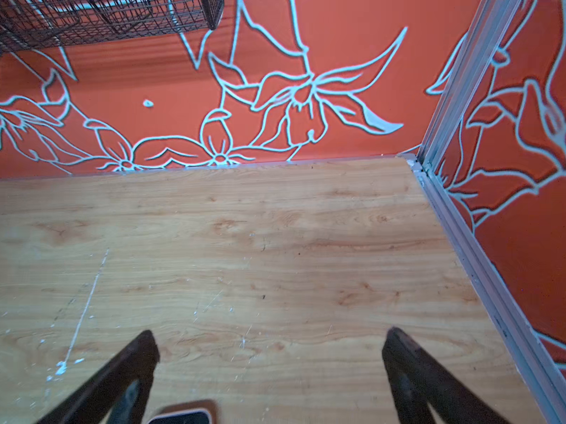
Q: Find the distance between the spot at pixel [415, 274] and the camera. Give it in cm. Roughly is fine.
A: 35 cm
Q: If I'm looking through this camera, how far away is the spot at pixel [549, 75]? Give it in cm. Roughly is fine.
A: 31 cm
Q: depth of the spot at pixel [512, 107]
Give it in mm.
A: 354 mm
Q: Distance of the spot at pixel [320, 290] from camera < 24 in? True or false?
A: True
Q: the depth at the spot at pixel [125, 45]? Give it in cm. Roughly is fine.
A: 39 cm
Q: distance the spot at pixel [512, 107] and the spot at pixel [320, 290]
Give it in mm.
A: 369 mm
